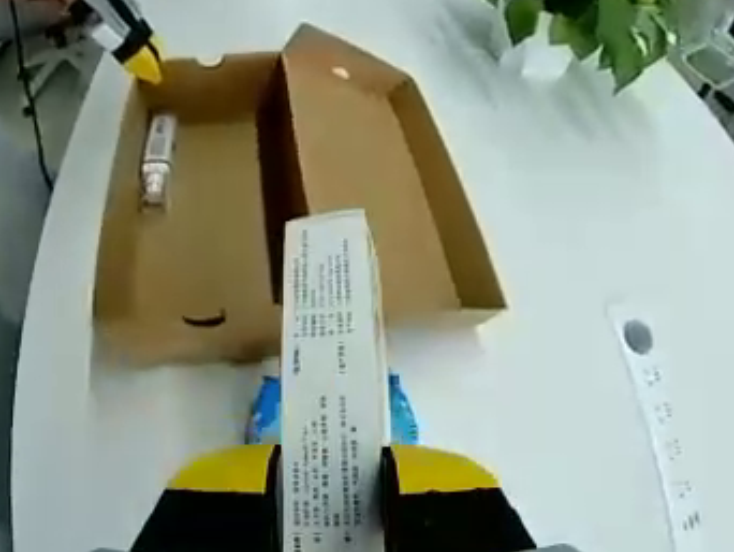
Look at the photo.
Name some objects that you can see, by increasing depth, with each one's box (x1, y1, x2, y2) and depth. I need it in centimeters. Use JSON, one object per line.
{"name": "blue plastic packet", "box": [247, 374, 419, 445], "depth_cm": 28.4}
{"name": "brown cardboard box", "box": [94, 26, 504, 363], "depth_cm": 40.1}
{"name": "small white bottle", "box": [140, 114, 176, 206], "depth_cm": 42.8}

